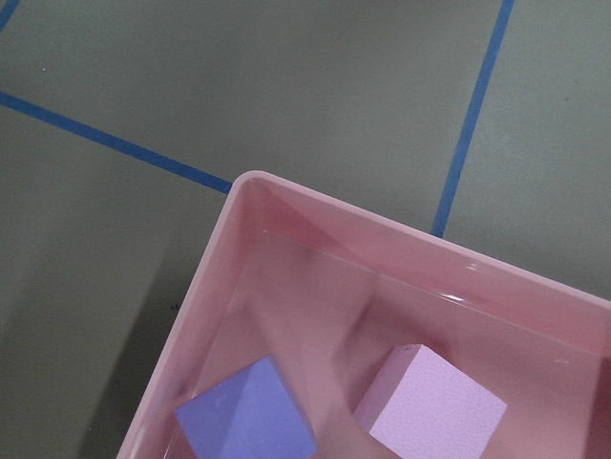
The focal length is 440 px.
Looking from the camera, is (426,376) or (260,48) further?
(260,48)

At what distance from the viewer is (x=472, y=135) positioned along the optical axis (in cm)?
37.2

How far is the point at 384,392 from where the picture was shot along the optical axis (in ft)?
0.912

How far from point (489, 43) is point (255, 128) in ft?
0.728

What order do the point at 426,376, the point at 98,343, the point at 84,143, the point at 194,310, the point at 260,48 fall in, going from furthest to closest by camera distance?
the point at 260,48, the point at 84,143, the point at 98,343, the point at 426,376, the point at 194,310

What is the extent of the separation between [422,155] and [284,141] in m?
0.114

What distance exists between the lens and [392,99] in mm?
375

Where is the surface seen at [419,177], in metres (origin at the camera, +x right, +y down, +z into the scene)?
(0.093, -0.044, 0.361)

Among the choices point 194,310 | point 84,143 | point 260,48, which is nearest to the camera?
point 194,310

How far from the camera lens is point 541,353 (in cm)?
33.2

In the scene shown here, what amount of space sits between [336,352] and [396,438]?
0.270 ft

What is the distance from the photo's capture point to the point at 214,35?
379mm

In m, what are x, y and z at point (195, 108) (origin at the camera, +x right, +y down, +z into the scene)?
(-0.091, -0.101, 0.364)

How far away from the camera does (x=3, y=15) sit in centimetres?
37.3

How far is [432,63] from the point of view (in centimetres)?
38.4

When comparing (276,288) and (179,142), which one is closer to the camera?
(276,288)

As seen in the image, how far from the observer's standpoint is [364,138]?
366 mm

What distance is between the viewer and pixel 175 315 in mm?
328

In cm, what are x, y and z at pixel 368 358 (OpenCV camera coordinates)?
(4.6, 9.3, 32.5)

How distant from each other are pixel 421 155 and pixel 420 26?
0.122m

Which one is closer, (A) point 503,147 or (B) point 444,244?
(B) point 444,244

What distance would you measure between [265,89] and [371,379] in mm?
245

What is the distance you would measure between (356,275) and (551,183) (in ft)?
0.599
